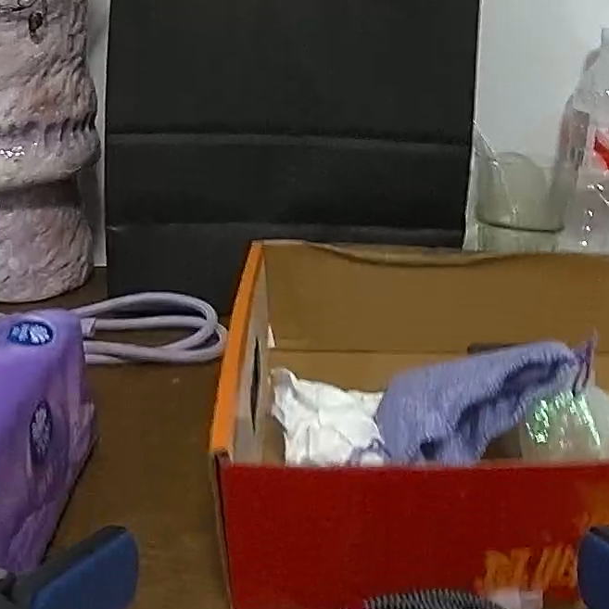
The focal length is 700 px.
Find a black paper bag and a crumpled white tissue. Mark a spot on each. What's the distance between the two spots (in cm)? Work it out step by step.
Black paper bag: at (294, 57), depth: about 43.1 cm
Crumpled white tissue: at (322, 413), depth: about 30.4 cm
Difference in the image plane: about 22.8 cm
Depth difference = 43.1 - 30.4 = 12.7 cm
Distance = sqrt(difference in the image plane^2 + depth difference^2) = sqrt(22.8^2 + 12.7^2) = 26.1 cm
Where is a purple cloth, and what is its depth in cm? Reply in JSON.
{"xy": [475, 404], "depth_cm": 26.5}
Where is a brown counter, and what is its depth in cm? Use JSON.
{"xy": [150, 483], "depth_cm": 30.8}
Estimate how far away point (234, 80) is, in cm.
43.4
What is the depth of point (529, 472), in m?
0.210
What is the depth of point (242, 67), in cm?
43.1
